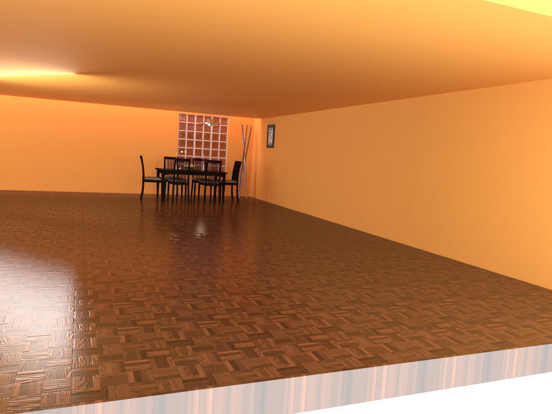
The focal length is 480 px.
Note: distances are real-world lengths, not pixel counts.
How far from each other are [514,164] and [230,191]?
23.3 ft

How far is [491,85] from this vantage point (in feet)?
14.5

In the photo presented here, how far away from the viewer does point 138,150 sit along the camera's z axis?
9773 millimetres

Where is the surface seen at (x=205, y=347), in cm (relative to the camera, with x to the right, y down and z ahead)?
(-34, 68, 232)

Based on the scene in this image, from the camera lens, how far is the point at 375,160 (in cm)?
623

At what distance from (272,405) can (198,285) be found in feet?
4.85

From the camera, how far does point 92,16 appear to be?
289 centimetres

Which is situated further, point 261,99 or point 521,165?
point 261,99

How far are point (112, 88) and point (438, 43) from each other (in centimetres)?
470

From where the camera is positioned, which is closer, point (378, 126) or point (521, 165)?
point (521, 165)

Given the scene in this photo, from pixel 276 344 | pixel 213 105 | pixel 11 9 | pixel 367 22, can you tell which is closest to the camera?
pixel 276 344

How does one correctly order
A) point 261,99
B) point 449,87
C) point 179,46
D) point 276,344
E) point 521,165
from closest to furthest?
point 276,344 → point 179,46 → point 521,165 → point 449,87 → point 261,99

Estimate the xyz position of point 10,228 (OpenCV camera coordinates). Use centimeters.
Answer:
(-283, 23, 510)

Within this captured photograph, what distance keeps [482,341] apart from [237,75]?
332cm

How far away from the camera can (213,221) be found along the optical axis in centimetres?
653

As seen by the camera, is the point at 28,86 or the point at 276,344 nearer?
the point at 276,344

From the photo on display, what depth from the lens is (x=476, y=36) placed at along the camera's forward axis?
2.82 m

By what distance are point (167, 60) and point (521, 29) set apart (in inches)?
110

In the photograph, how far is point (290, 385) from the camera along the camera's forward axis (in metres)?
2.06

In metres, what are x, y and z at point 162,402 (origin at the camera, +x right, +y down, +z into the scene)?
(-0.44, 0.76, 1.85)

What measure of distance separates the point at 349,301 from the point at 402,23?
5.80ft

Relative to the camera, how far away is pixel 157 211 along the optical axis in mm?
7238

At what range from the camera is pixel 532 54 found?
10.3 ft
